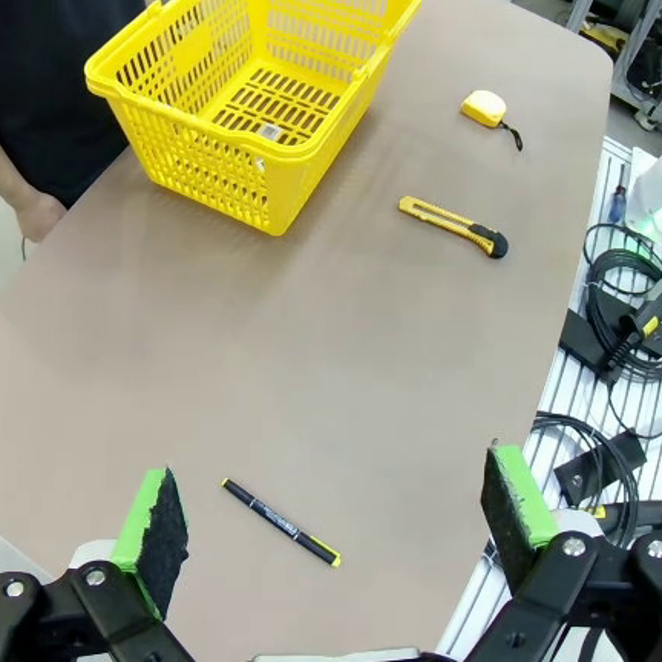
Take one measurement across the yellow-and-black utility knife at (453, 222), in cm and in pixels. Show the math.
True span ~ 14.4 cm
Edges: (404, 197), (507, 251)
Apparent span = sqrt((507 - 404)**2 + (251 - 197)**2) = 116 px
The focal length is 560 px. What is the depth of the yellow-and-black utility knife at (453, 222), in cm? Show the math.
Distance = focal length * true span / apparent span = 560 * 14.4 / 116 = 69.5 cm
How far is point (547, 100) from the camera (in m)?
0.80
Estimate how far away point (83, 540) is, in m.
0.47
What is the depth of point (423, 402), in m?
0.56
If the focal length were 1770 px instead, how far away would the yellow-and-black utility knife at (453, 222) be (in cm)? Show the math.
Distance = focal length * true span / apparent span = 1770 * 14.4 / 116 = 219.7 cm
